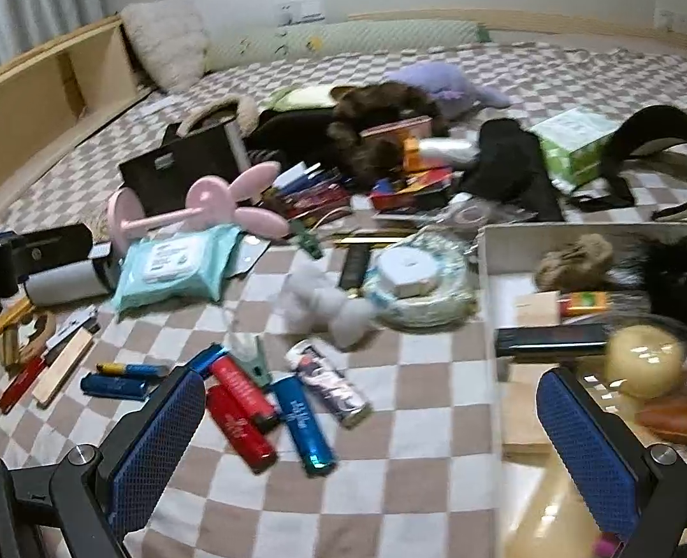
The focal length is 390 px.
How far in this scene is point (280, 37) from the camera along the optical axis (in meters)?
1.066

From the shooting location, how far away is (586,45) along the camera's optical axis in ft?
2.816

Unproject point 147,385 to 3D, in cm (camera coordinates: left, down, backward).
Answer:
(17.3, 9.5, -30.8)

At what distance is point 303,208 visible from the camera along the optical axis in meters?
0.439

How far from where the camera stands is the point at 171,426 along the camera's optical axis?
9.1 cm

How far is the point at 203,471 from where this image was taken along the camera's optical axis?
24.4 centimetres

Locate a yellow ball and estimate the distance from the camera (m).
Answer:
[645,357], 0.186 m

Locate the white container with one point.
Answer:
(486,265)

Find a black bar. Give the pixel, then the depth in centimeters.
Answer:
(550, 338), 23.2 centimeters

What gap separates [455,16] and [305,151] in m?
0.936

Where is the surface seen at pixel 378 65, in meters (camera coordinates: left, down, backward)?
(-0.082, -0.550, -0.908)

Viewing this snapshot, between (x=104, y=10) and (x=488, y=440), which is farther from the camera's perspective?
(x=104, y=10)

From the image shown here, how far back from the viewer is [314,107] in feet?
1.503

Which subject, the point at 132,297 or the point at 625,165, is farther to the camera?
the point at 625,165

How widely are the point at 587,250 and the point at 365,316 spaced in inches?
7.46

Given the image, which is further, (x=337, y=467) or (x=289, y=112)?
(x=289, y=112)

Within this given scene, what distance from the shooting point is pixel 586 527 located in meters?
0.143

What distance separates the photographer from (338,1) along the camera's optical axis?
104.1 cm

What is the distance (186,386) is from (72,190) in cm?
76.9

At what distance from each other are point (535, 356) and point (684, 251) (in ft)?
0.493
